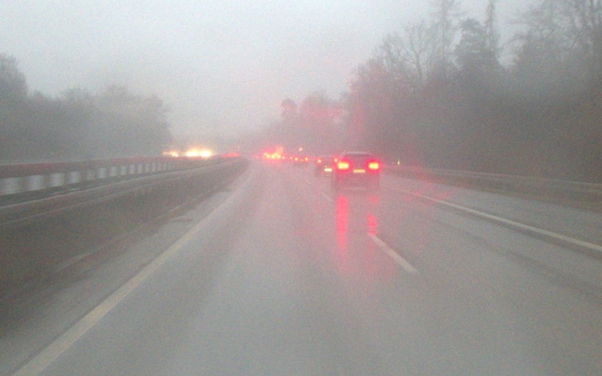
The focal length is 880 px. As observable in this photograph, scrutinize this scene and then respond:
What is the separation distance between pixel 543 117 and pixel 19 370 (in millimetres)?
23402

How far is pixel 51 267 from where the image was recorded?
10023mm

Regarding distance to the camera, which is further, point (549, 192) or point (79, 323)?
point (549, 192)

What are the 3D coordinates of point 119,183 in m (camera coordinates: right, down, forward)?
(-4.44, -0.11, 21.56)

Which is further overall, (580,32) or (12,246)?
(580,32)

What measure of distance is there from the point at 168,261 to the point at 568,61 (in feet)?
59.9

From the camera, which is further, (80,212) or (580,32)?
(580,32)

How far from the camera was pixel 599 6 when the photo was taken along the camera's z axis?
2654 centimetres

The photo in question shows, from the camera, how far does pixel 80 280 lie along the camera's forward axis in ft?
34.7

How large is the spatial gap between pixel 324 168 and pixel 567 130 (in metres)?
34.1

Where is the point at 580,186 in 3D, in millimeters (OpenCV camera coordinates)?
(8660, -45, 27019)

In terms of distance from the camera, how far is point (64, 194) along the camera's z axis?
16180mm

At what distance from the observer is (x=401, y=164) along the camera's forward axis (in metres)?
70.3

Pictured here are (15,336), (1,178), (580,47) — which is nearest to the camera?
(15,336)

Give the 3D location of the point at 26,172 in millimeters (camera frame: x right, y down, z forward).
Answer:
(-4094, -223, 13176)

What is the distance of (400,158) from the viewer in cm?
7027

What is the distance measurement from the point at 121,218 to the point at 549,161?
15936 millimetres

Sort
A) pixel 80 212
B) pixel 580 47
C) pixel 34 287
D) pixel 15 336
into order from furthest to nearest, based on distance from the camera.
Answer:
pixel 580 47, pixel 80 212, pixel 34 287, pixel 15 336

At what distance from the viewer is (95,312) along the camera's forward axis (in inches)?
332

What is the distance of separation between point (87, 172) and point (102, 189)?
1.58m

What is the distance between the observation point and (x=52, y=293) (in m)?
9.96

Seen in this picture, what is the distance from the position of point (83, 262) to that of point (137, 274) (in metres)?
1.35

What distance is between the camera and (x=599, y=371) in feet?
20.6
